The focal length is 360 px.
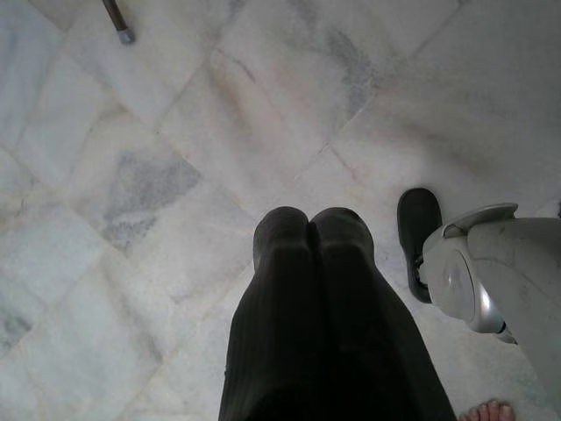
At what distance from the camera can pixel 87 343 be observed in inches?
30.41

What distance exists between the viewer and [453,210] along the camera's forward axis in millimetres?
587

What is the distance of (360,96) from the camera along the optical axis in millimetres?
597

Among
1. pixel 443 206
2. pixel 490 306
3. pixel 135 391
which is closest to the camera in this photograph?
pixel 490 306

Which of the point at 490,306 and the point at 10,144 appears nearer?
the point at 490,306

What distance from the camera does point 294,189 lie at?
634 millimetres

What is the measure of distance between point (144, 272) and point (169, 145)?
261mm

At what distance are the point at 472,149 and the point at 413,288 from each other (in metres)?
0.245

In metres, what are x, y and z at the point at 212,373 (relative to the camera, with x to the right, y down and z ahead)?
(-0.143, 0.326, 0.711)

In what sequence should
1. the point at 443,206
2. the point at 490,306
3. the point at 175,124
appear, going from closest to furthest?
the point at 490,306
the point at 443,206
the point at 175,124

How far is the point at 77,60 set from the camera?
0.699m

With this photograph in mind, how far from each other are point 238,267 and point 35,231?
46.9 cm

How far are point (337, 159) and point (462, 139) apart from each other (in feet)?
0.662

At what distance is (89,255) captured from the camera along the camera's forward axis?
2.447 ft

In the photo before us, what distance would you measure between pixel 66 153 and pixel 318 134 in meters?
0.520

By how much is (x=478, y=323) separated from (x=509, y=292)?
7.6 cm

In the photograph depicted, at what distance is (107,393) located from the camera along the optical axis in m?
0.773

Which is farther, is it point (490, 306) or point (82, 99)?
point (82, 99)

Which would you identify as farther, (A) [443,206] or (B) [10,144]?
(B) [10,144]

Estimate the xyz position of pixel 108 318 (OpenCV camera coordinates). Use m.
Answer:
(-0.372, 0.231, 0.753)

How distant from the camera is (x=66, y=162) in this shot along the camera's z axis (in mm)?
733

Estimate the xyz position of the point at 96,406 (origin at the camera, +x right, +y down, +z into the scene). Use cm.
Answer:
(-41.3, 43.4, 78.4)

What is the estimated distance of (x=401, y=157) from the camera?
23.38 inches
